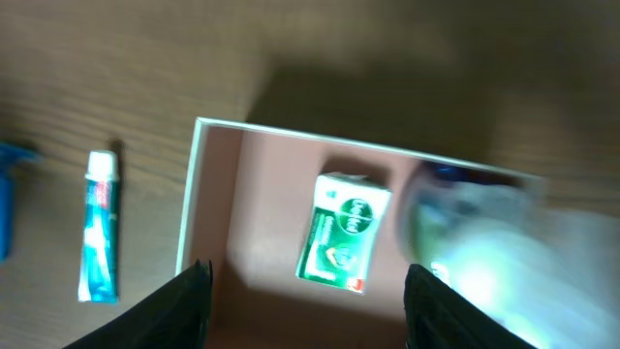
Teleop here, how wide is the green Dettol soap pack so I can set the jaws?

roughly 0.051 meters

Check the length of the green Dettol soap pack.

roughly 0.087 meters

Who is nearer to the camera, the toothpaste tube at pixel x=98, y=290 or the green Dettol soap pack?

the green Dettol soap pack

